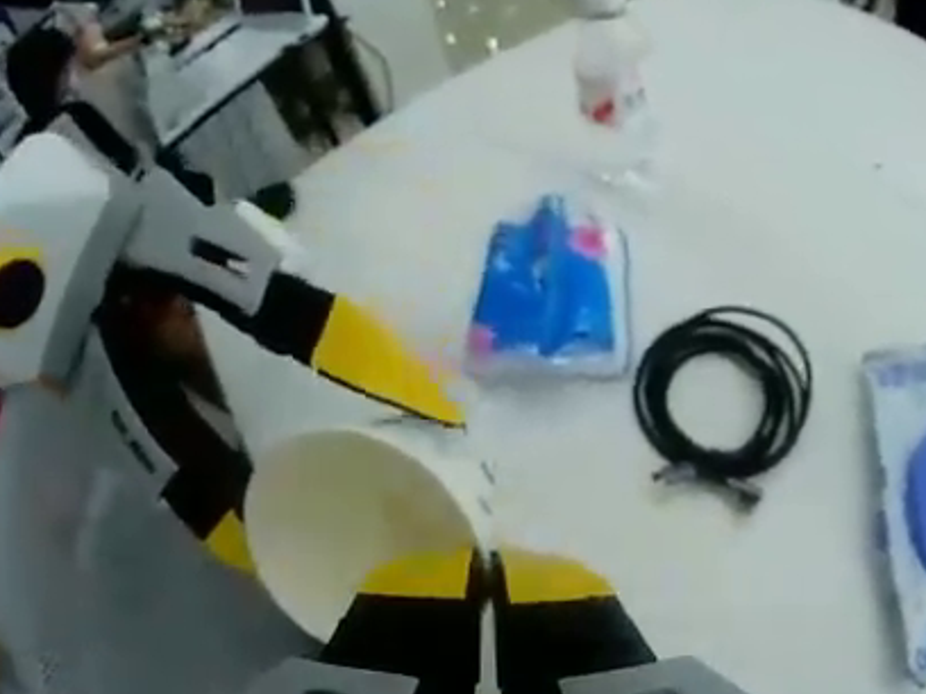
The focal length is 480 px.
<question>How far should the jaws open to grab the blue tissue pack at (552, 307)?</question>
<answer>It's about 10.1 cm across.</answer>
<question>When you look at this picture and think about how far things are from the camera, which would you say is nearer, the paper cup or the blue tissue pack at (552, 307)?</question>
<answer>The paper cup, it seems.</answer>
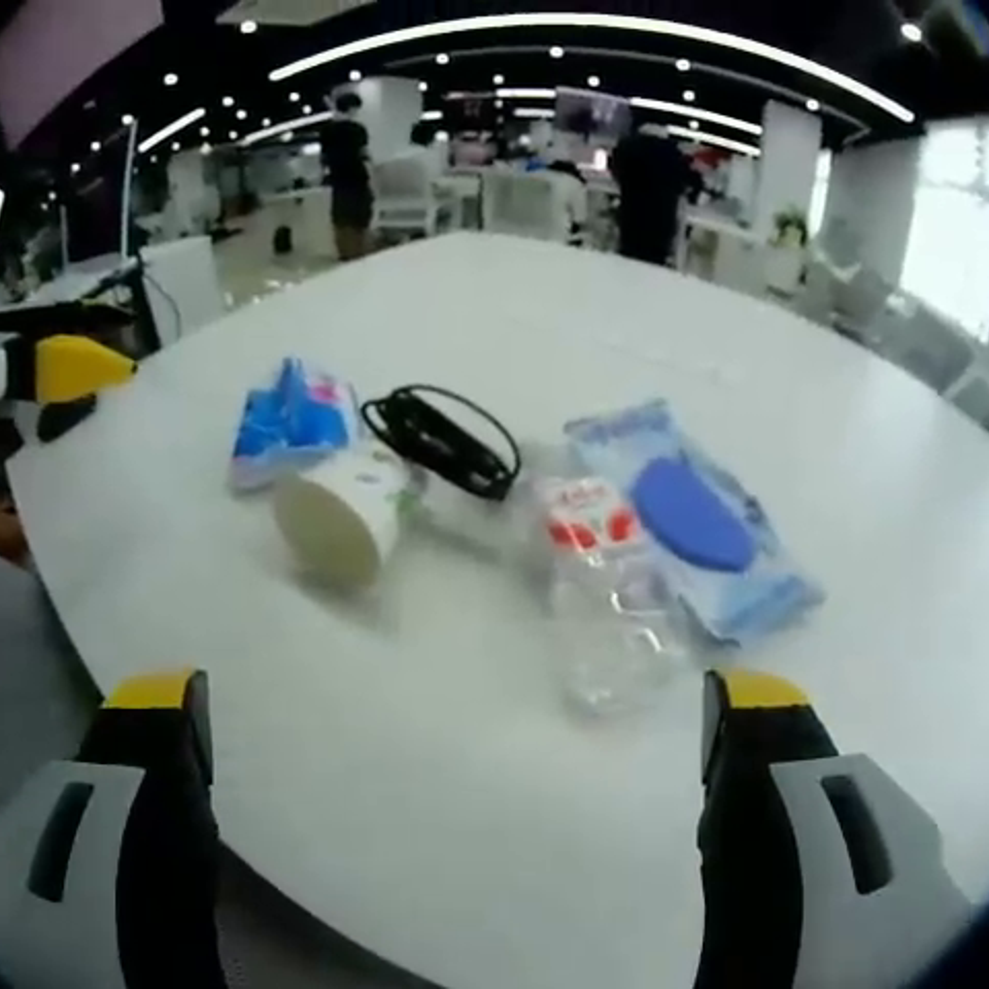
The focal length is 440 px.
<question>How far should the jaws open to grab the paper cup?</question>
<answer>It's about 7.9 cm across.</answer>
